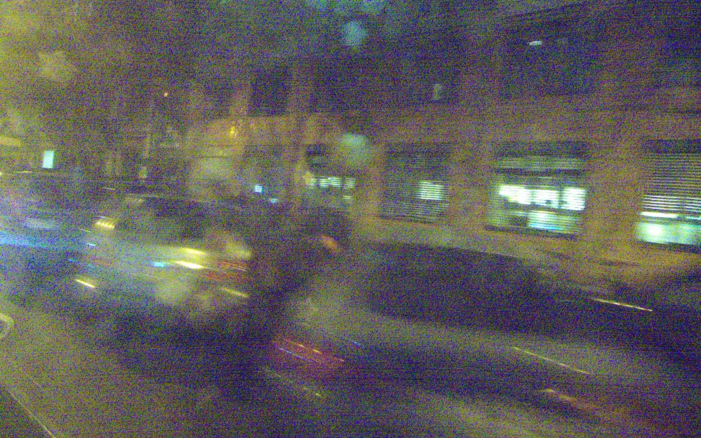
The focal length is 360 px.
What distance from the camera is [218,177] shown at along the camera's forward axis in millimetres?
17601

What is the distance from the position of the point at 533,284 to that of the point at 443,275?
51cm

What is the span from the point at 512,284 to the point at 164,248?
2.94 m

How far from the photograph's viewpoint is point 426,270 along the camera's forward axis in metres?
1.97

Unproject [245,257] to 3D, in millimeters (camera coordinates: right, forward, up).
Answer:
(-1008, 3421, -262)

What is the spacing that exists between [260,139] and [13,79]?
12572mm

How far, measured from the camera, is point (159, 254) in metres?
3.31

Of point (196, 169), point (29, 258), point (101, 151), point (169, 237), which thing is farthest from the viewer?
point (101, 151)

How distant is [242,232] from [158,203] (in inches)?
39.2

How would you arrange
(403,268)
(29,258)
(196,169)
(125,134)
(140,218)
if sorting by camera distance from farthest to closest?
(125,134), (196,169), (29,258), (140,218), (403,268)

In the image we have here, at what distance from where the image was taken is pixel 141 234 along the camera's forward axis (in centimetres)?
337

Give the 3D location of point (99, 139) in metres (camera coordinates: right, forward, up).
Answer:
(-15.61, 22.24, 5.33)

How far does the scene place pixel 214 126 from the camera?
57.8 ft

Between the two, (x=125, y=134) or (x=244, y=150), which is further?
(x=125, y=134)

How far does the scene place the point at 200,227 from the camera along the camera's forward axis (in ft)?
11.5

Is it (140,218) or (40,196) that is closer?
(140,218)

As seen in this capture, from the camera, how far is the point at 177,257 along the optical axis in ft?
10.8

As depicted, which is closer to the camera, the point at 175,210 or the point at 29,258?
the point at 175,210

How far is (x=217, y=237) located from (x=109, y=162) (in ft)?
79.3

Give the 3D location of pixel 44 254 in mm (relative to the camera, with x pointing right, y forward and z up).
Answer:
(-3903, 4575, -309)

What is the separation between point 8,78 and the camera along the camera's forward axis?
14.4 m

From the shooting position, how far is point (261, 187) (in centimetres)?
1585

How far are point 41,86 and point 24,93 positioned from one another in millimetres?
1975
